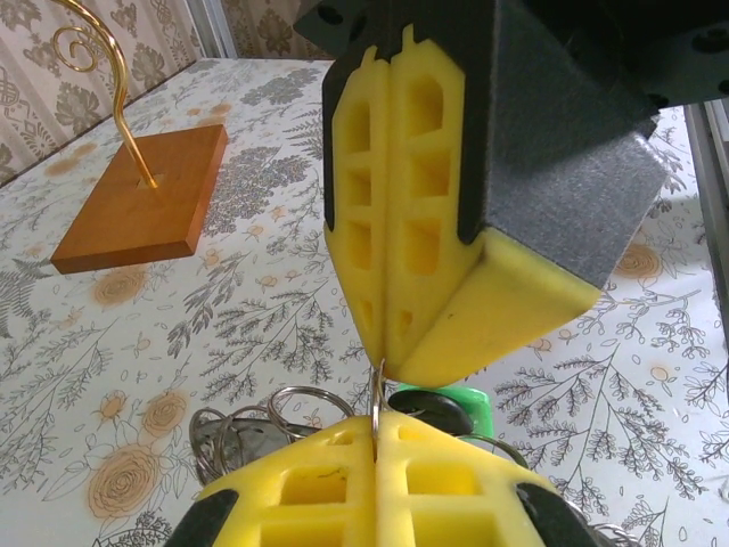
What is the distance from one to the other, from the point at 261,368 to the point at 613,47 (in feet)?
0.855

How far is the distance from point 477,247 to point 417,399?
0.152 feet

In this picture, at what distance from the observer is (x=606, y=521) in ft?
0.681

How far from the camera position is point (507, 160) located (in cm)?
6.4

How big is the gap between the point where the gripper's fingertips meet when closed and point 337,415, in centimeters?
17.6

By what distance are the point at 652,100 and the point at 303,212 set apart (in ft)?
1.108

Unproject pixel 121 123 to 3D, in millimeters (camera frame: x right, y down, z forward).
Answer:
(-224, -137, 399)

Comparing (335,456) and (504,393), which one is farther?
(504,393)

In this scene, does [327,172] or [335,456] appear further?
[327,172]

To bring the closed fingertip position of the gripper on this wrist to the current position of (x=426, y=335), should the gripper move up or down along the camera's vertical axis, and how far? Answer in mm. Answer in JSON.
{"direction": "up", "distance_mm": 24}

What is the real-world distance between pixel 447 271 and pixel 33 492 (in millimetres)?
297

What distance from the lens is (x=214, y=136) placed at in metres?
0.500

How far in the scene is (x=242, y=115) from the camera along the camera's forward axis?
57.1 cm

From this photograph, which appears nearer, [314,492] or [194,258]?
[314,492]

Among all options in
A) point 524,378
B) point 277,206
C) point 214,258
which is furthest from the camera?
point 277,206

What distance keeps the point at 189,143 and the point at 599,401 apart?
468 millimetres

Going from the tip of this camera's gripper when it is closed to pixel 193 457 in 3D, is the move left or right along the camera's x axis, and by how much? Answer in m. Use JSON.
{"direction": "left", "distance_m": 0.103}

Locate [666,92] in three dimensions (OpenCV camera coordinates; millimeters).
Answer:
(63, -39, 93)

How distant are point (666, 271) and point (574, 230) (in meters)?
0.292

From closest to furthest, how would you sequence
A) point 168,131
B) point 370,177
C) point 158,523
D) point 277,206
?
point 370,177, point 158,523, point 277,206, point 168,131

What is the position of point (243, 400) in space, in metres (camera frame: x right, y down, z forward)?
(-0.078, 0.079, 0.276)

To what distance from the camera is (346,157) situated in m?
0.094

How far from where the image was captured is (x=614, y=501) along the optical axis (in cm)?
21.2

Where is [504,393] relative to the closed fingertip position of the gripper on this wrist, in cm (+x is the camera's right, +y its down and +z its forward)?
(7.8, 3.6, 16.5)

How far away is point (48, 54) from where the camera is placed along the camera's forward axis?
54.7 centimetres

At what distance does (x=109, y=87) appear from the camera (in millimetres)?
629

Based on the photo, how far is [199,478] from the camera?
218 mm
